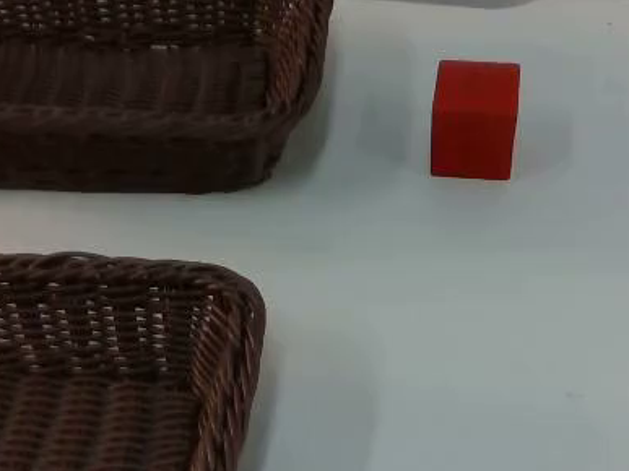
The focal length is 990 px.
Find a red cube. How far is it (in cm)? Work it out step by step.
Position in the image: (477, 116)
Opposite edges: (471, 177), (478, 62)
Span in the image = sqrt((478 - 471)^2 + (177 - 62)^2) = 115 px
Real span: about 6.7 cm
Distance from the camera = focal length * real span / span in the image = 990 * 6.7 / 115 = 57.7 cm
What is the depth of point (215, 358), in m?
0.455
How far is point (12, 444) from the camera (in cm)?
46.9
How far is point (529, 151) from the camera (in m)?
0.615
